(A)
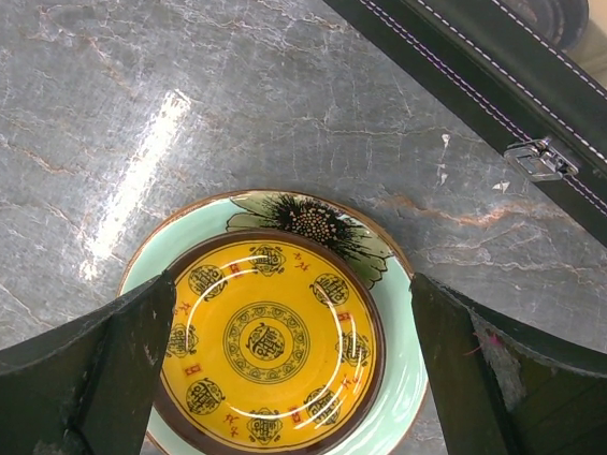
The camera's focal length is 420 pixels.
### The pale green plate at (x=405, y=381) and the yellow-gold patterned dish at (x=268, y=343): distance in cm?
8.7 cm

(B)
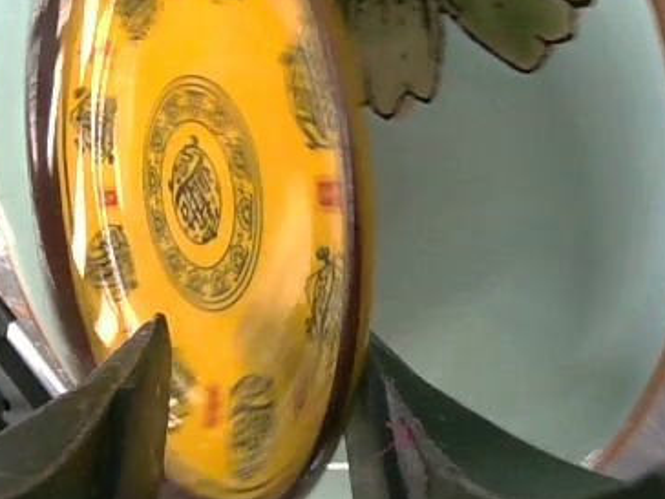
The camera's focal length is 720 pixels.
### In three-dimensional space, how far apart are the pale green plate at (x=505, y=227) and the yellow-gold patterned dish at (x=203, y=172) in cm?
6.9 cm

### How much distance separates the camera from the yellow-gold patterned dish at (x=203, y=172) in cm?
16.8 cm

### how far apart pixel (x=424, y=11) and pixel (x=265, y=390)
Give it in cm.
8.7 cm

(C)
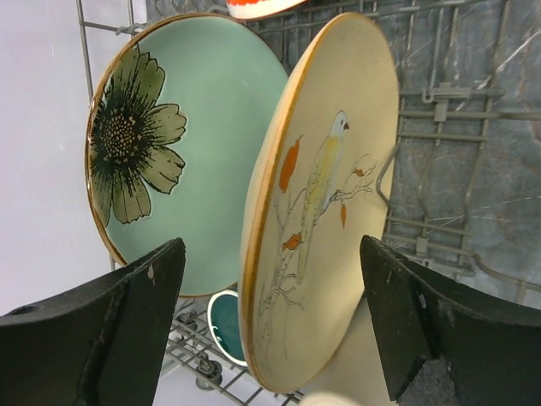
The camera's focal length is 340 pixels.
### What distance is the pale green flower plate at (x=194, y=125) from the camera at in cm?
23.7 cm

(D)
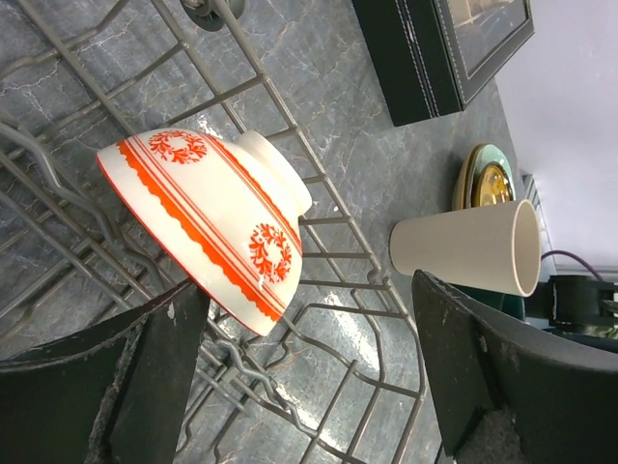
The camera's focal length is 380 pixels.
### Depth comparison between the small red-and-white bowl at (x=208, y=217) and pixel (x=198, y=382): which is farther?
pixel (x=198, y=382)

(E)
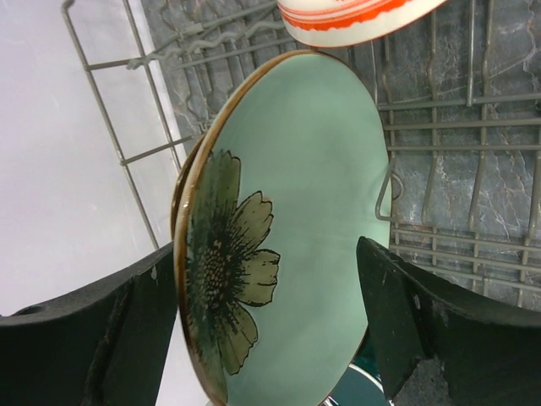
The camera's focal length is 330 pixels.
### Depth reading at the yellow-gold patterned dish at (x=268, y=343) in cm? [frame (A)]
26.6 cm

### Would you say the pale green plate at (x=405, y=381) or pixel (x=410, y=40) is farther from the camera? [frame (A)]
the pale green plate at (x=405, y=381)

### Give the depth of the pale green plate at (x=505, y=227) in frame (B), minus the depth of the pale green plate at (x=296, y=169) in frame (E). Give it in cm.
-2.9 cm

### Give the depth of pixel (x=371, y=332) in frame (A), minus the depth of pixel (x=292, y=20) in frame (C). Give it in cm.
-4.8 cm

